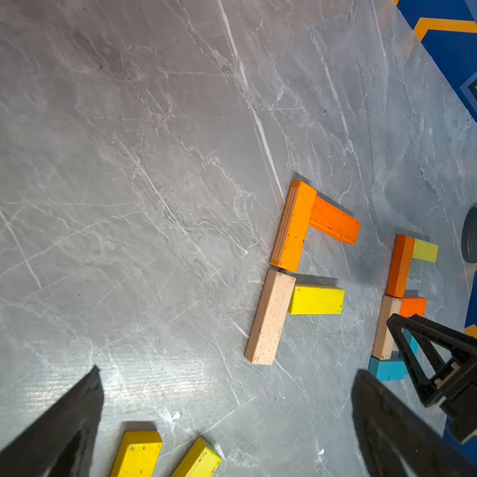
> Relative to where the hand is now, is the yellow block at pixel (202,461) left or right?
left
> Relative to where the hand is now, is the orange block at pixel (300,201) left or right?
right
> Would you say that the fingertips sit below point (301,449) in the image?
No.
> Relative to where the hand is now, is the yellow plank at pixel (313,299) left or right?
right
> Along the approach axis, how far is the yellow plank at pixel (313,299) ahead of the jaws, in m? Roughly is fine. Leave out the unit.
0.18
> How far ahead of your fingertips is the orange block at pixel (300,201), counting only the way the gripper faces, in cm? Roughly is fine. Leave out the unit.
20
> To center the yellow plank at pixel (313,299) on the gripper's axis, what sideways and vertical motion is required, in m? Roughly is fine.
right 0.10 / down 0.11
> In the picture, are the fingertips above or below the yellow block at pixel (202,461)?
Above.
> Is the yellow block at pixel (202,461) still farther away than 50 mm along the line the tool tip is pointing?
Yes.
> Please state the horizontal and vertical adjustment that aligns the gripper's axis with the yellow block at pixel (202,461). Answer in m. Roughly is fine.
left 0.02 / down 0.19
